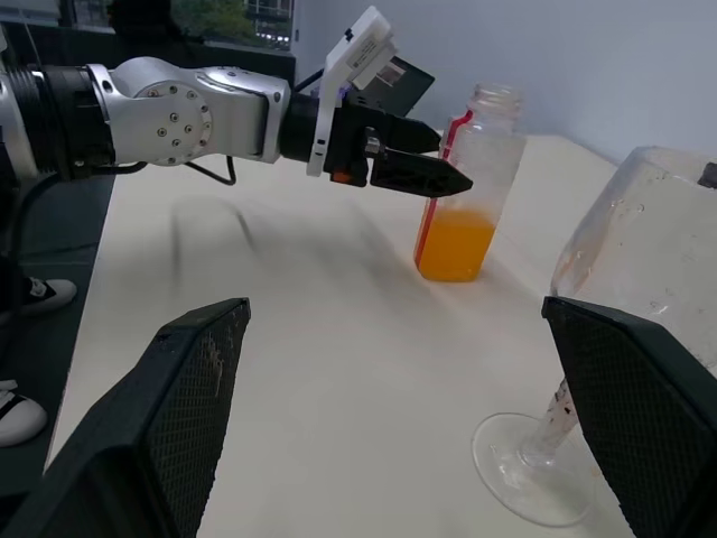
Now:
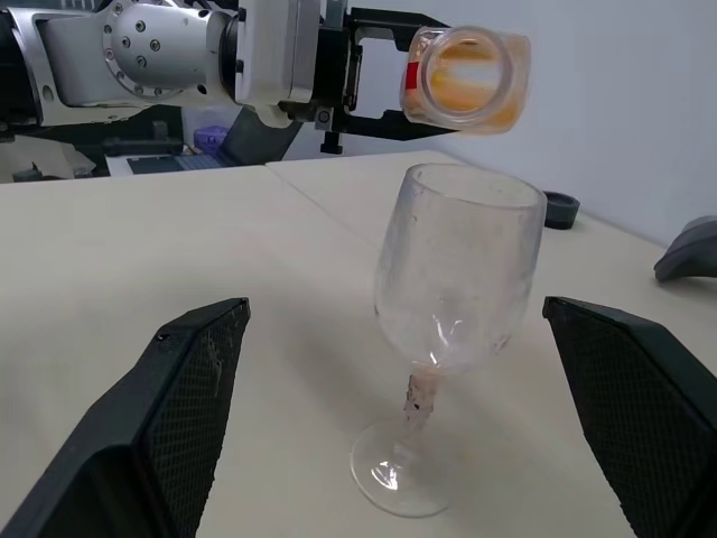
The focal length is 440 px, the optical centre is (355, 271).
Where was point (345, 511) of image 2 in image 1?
[466, 499]
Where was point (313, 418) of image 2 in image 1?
[435, 396]
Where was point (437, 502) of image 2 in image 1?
[565, 514]
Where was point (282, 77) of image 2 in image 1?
moved
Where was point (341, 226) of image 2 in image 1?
hidden
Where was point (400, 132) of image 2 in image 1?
moved
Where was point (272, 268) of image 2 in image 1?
[396, 236]
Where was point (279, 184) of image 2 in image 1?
hidden
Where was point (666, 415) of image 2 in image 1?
on the gripper
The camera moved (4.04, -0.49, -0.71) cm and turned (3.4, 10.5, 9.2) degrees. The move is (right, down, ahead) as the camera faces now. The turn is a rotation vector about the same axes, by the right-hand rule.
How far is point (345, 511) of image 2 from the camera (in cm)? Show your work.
In image 1: (466, 499)
Lens distortion: small
With the camera's turn undone = (466, 499) rotated by (-3.4, -10.5, -9.2) degrees = (422, 510)
Parallax in x = 422 - 345 = 77 px
Pixels from centre = 422 - 355 = 67 px
Depth = (focal length * move right - pixels from centre * move ahead) / parallax = (440 * 4.04 - 67 * (-0.71)) / 77 = (1777.6 - (-47.57)) / 77 = 1825.17 / 77 = 23.7 cm
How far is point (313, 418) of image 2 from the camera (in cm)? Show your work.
In image 1: (435, 396)
Lens distortion: small
With the camera's turn undone = (435, 396) rotated by (-3.4, -10.5, -9.2) degrees = (375, 414)
Parallax in x = 375 - 313 = 62 px
Pixels from centre = 375 - 355 = 20 px
Depth = (focal length * move right - pixels from centre * move ahead) / parallax = (440 * 4.04 - 20 * (-0.71)) / 62 = (1777.6 - (-14.2)) / 62 = 1791.8 / 62 = 28.9 cm
